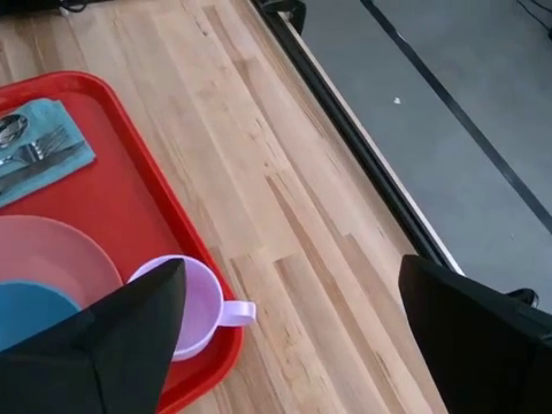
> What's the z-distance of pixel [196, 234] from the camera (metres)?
The z-distance from the camera to pixel [196, 234] is 0.426 m.
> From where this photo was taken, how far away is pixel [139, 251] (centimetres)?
Measured from the camera, pixel [139, 251] is 41.9 cm away.
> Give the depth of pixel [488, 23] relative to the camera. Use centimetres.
The depth of pixel [488, 23] is 231.1 cm.
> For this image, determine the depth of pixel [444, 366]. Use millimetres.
In this image, the depth of pixel [444, 366] is roughly 86 mm.
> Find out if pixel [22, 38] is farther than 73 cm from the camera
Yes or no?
No
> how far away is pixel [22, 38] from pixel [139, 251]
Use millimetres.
The real-world distance between pixel [139, 251] and pixel [22, 38] is approximately 384 mm.
